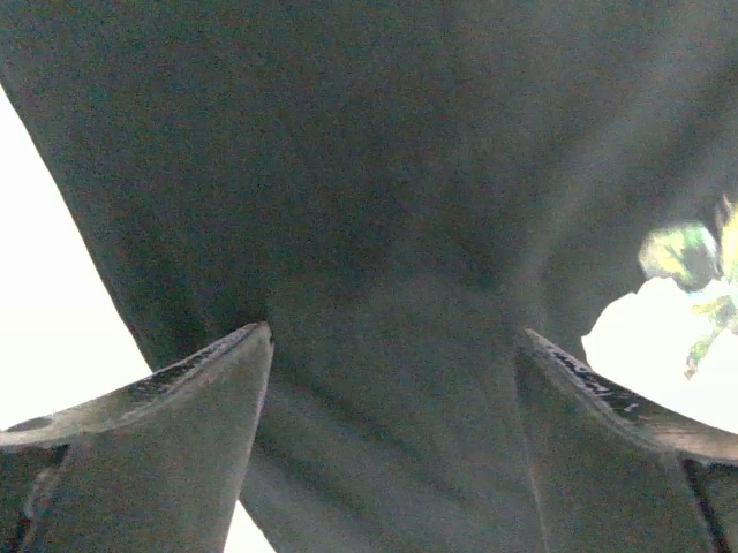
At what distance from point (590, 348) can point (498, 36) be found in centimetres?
12.1

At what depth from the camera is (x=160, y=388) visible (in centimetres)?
9.6

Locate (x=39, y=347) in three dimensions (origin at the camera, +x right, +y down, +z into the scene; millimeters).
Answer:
(-92, 20, 146)

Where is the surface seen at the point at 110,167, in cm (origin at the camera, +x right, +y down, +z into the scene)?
(-6.3, -2.7, 12.7)

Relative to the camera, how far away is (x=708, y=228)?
0.17 meters

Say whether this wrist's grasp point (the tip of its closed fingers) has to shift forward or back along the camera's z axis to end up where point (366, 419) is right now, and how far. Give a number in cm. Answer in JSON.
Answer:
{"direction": "forward", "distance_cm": 2.7}

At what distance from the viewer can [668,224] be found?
0.550 ft

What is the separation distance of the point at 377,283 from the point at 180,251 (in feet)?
0.18

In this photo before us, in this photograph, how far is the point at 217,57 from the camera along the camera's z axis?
0.393 feet

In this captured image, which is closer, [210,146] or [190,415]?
[190,415]

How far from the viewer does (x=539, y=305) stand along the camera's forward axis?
0.17 meters

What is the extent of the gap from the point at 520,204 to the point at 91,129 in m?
0.12

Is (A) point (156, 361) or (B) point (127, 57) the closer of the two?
(B) point (127, 57)

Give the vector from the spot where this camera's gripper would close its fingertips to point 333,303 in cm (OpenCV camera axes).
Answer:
(-1.7, -1.0, 0.4)

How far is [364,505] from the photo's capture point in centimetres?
19.6

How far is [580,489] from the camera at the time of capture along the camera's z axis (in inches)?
3.34

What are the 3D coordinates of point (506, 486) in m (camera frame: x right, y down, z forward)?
(0.060, 0.092, 0.211)

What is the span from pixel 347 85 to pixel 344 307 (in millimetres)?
64

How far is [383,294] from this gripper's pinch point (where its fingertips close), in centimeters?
1.4

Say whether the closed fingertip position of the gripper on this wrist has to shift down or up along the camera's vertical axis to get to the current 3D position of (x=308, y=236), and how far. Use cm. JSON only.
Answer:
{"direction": "up", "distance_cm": 3.0}

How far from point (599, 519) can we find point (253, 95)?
0.12 metres

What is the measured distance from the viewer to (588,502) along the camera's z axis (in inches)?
3.18

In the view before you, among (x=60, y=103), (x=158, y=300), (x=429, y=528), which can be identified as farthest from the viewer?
(x=429, y=528)

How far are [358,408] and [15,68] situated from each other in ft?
0.43

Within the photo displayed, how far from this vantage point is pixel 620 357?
0.19 metres

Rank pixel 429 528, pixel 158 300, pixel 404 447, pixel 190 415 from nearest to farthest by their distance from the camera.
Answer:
pixel 190 415, pixel 158 300, pixel 404 447, pixel 429 528

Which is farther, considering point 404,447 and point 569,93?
point 404,447
